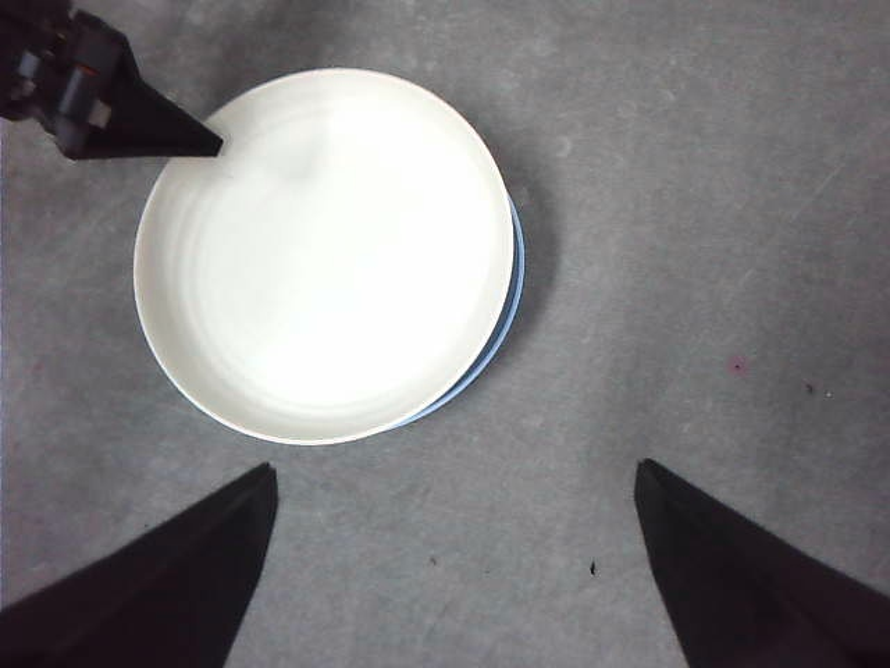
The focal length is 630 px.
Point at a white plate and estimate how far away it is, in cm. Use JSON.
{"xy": [327, 258], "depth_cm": 37.0}
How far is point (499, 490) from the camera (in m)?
0.34
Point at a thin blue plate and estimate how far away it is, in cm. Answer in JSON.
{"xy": [508, 313], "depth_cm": 34.6}
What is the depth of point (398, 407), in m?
0.33
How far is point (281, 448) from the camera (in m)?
0.35
